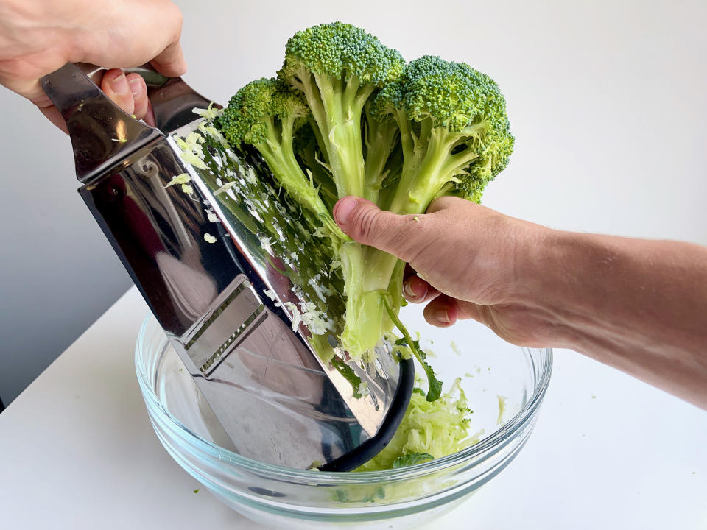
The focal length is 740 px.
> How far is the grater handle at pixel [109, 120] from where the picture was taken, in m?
0.386 m
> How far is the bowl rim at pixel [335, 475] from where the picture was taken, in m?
0.378 m
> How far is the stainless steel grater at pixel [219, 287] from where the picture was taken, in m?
0.407 m
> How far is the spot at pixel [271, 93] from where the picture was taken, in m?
0.442 m
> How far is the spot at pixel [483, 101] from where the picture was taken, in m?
0.417 m
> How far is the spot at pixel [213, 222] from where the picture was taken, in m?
0.401 m
